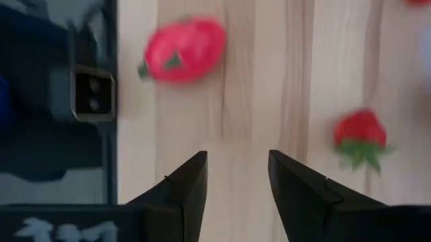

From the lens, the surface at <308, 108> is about 17.6 cm away.
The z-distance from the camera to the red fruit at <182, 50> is 15.5 cm.
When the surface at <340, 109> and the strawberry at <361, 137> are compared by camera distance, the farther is the surface at <340, 109>.
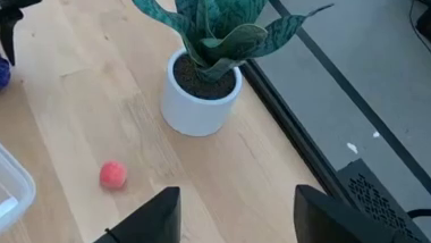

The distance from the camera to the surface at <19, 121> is 43.6 cm.
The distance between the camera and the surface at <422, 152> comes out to 177.0 cm.
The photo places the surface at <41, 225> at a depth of 37.4 cm.
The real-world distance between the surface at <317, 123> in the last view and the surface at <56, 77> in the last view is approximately 141.2 cm.
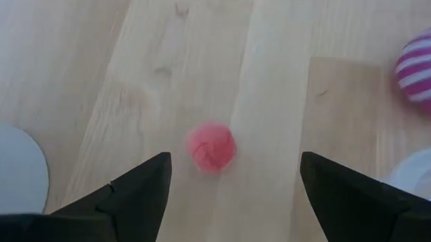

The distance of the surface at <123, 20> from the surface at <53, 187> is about 12.7 cm.
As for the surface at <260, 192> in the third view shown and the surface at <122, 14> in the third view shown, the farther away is the surface at <122, 14> in the third view shown.
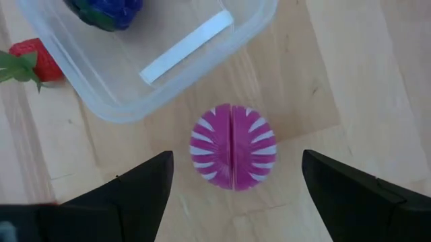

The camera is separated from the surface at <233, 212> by 16.3 cm.
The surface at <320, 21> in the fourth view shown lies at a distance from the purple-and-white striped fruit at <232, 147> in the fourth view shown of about 11.2 cm.
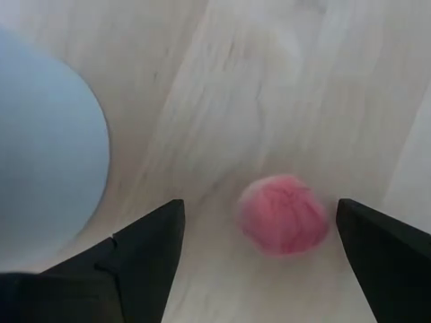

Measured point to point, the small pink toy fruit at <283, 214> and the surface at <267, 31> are 7.2 cm apart.
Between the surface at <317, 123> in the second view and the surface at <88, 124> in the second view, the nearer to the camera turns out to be the surface at <88, 124> in the second view.
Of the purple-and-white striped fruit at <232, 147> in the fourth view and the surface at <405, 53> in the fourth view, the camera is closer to the purple-and-white striped fruit at <232, 147> in the fourth view.
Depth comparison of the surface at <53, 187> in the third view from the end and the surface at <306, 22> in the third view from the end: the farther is the surface at <306, 22> in the third view from the end.
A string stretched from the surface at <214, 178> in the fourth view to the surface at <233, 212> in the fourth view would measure 5.0 cm.
